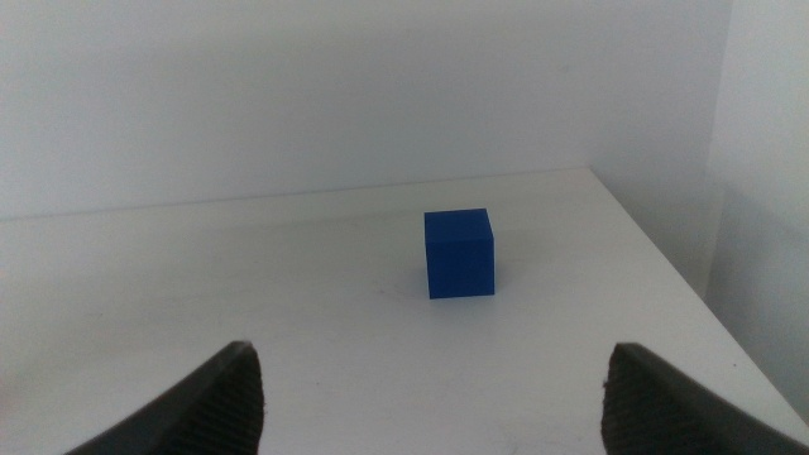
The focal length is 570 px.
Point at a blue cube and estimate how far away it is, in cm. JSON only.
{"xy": [458, 254], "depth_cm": 43.3}
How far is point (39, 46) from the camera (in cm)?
59.1
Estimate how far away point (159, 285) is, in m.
0.506
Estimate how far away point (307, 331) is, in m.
0.425
